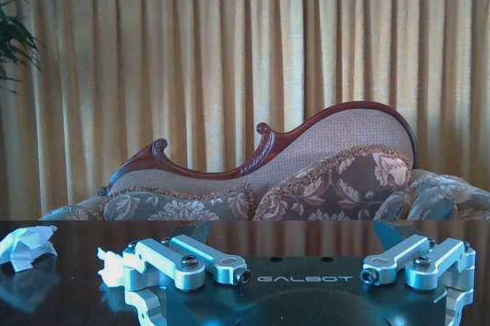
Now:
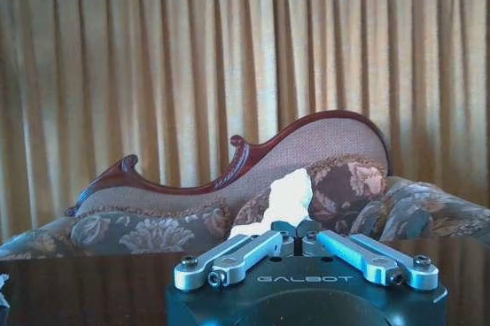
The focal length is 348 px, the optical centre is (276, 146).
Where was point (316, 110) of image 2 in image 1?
[343, 100]
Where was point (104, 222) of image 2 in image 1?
[134, 201]
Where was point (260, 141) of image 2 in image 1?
[285, 129]
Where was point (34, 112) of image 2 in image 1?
[71, 97]
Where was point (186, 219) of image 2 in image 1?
[212, 202]
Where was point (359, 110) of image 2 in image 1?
[386, 102]
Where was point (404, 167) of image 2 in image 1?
[430, 160]
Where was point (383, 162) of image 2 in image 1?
[408, 154]
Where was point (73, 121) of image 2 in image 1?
[108, 106]
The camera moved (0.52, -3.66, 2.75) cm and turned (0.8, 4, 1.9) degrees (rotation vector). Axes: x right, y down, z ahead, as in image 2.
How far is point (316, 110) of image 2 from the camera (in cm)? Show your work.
Match in image 1: (343, 100)
Lens distortion: small
Without the rotation = (343, 100) rotated by (-0.8, -4, -1.9) degrees = (317, 104)
Parallax in y = 104 − 110 = -6 px, too small to triangulate
Depth ≈ 239.5 cm
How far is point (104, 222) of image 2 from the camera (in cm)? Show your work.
Match in image 1: (134, 201)
Lens distortion: small
Without the rotation = (134, 201) rotated by (-0.8, -4, -1.9) degrees = (106, 213)
Parallax in y = 213 − 222 = -9 px, too small to triangulate
Depth ≈ 152.2 cm
